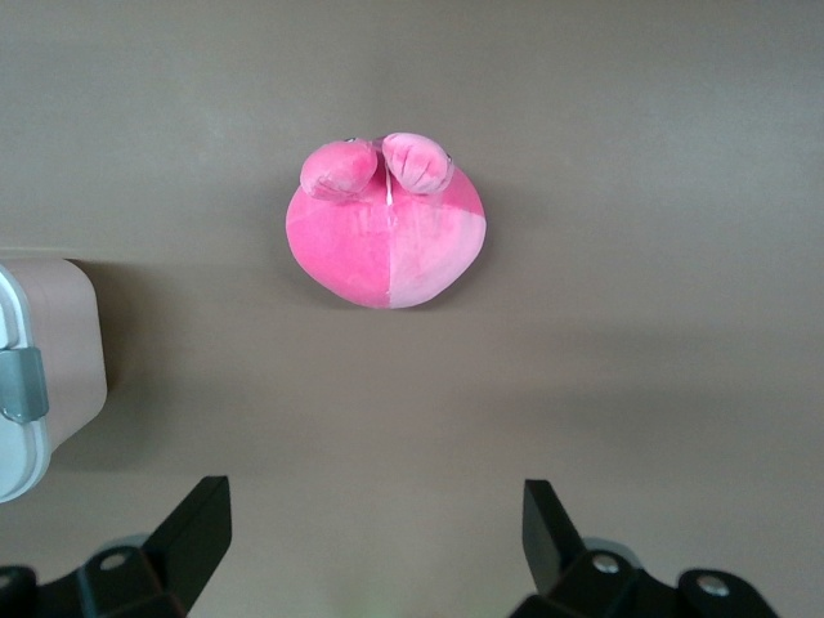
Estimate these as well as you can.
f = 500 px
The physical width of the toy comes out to 18.2 centimeters.
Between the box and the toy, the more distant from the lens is the box.
